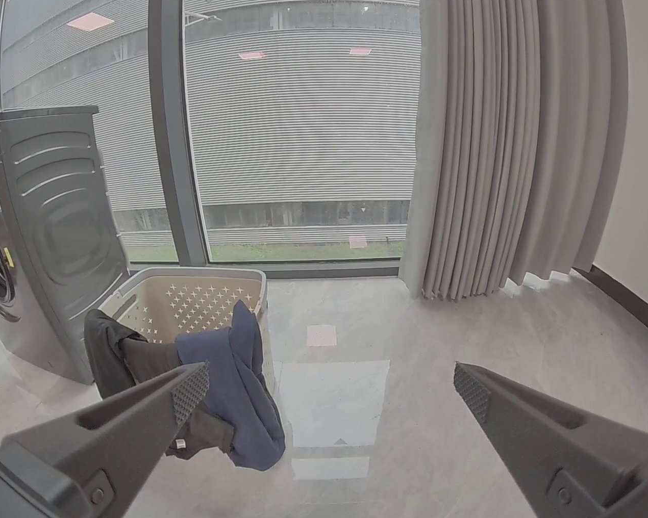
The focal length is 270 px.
In terms of distance to the camera, which is greater: point (529, 396) or point (390, 87)? Reply in plain English.
Checking point (529, 396) against point (390, 87), the farther from the camera turns out to be point (390, 87).

Guess how far point (394, 419) is from the lens. Reply in plain English.
By my estimate, point (394, 419) is 634 millimeters from the camera.

How far are point (390, 87) and point (487, 276) from each other? Reply in plain English.
The real-world distance between point (390, 87) and point (487, 276) is approximately 893 millimeters.

dist point (307, 134) to point (143, 63)? Reply in plain English.
distance from point (307, 134) to point (143, 63) is roughly 826 millimeters

Looking at this photo, what's the depth of point (143, 63)? Reply in plain English.
In camera coordinates, point (143, 63) has a depth of 834 millimeters.

Find the depth of point (487, 276). Reply in plain English.
Point (487, 276) sits 1021 millimeters from the camera.

What's the distance from my viewpoint to point (114, 140)? Reply in plain English.
The distance from the camera to point (114, 140) is 1000 millimeters.

